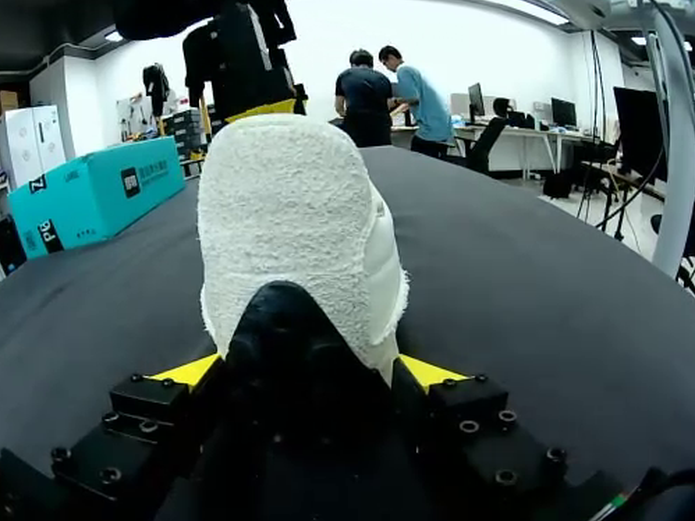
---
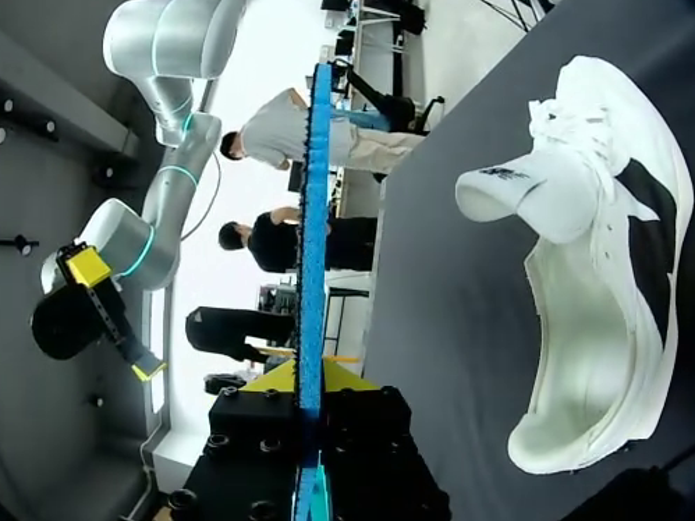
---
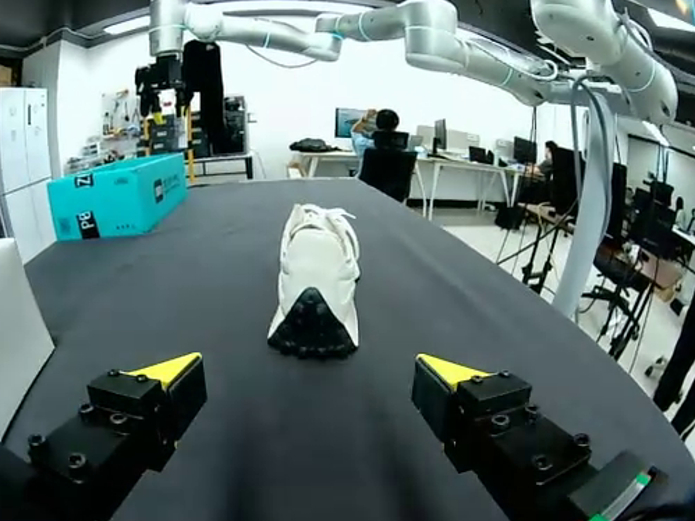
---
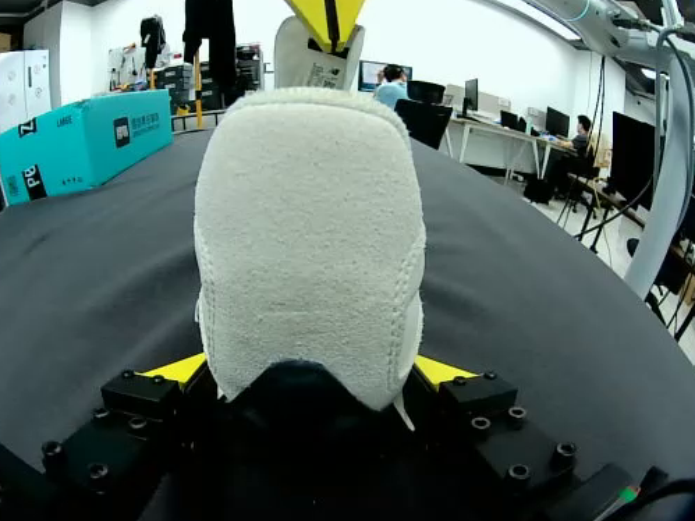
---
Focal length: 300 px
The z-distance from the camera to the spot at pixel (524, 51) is 9.0 ft.
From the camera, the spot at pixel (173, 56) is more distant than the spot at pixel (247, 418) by 7.0 ft.
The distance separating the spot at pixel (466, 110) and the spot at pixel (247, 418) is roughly 11.4 ft.
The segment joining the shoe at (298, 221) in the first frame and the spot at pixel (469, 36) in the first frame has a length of 13.3 ft.
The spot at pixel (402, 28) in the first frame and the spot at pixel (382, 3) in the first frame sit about 1.3 ft from each other.
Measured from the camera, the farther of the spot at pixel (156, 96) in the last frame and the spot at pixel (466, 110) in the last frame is the spot at pixel (466, 110) in the last frame.
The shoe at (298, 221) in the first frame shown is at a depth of 0.3 ft.
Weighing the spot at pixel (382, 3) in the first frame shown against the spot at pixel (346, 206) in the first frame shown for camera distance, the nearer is the spot at pixel (346, 206) in the first frame shown.
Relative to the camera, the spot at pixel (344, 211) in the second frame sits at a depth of 9.1 ft.
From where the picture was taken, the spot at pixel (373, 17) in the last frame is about 7.9 ft away.
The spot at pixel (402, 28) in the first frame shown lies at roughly 8.4 ft from the camera.
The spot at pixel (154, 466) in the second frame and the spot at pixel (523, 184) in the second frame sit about 13.9 ft from each other.
